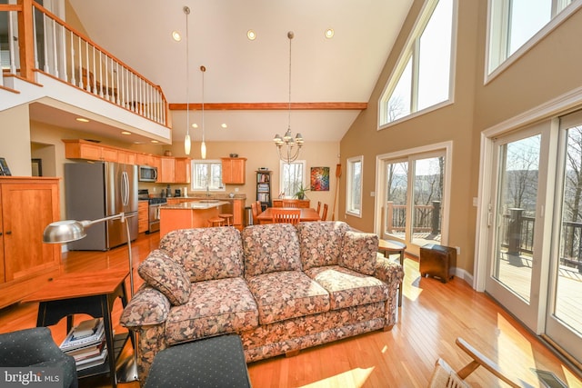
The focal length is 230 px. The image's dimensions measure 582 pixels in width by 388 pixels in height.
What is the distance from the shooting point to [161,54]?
15.8ft

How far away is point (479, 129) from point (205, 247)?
3.50 metres

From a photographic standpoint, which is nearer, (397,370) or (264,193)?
(397,370)

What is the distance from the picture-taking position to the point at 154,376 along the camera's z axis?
1037 mm

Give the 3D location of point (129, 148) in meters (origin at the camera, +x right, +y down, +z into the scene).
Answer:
(-4.18, -1.18, 5.91)

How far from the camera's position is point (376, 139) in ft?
16.9

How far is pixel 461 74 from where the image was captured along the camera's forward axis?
3.13m

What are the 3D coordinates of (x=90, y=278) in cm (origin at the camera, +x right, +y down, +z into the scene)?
(-140, 59, 159)

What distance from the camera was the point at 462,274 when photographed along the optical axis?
3.18 m

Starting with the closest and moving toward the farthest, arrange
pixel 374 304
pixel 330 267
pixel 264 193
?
pixel 374 304 → pixel 330 267 → pixel 264 193

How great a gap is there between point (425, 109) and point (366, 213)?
263 centimetres

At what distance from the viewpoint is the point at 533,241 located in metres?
2.14

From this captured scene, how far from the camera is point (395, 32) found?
4.45 meters

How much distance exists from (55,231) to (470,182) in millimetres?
4111

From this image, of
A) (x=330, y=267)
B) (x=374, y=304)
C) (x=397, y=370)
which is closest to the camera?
(x=397, y=370)

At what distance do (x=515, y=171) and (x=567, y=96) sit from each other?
962 mm

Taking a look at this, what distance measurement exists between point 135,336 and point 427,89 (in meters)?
5.02

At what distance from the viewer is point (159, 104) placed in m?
5.18

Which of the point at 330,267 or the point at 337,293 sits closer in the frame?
the point at 337,293

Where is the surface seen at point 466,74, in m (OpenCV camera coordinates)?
(2.36, -1.60, 3.07)

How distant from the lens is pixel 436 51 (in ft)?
12.1

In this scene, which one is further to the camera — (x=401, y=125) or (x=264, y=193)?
(x=264, y=193)

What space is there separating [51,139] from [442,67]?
6.63 metres
